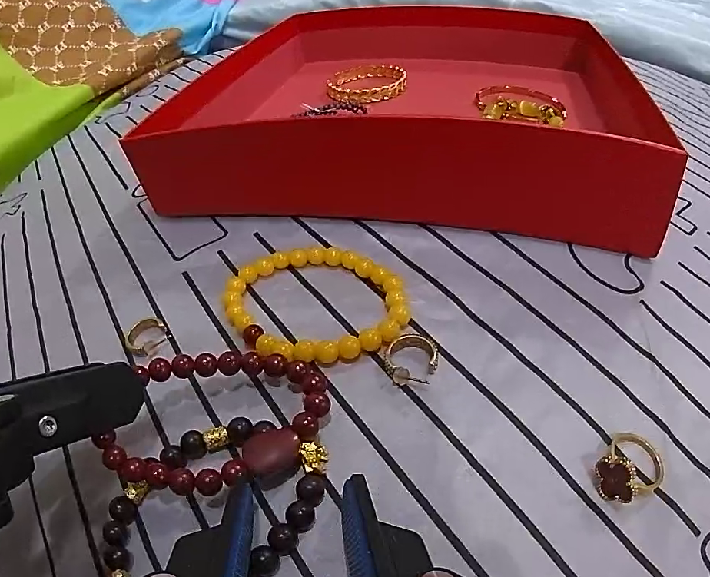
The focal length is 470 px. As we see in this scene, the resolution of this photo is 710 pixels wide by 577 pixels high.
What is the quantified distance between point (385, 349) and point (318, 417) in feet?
0.110

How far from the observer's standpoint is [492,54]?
1.112ft

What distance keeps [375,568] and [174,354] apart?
0.120 metres

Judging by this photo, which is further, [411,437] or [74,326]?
[74,326]

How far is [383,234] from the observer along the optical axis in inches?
7.78

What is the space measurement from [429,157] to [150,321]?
0.125 metres

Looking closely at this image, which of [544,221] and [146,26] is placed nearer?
[544,221]

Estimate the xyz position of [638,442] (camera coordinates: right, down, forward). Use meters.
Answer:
(0.086, 0.041, 0.119)

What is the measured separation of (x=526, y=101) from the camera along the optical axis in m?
0.284

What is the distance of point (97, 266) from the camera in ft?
0.710

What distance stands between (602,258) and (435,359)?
3.43 inches

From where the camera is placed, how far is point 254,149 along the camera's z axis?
187mm

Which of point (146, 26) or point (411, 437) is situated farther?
point (146, 26)

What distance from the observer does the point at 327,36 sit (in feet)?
1.201

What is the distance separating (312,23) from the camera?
0.360 metres

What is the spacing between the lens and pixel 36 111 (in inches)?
14.53

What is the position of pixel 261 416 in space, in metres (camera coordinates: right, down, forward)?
(-0.029, 0.040, 0.143)

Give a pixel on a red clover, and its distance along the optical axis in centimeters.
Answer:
(624, 469), 10.4 centimeters

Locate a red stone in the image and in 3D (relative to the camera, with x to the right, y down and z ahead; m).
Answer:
[269,455], at (-0.023, 0.045, 0.121)
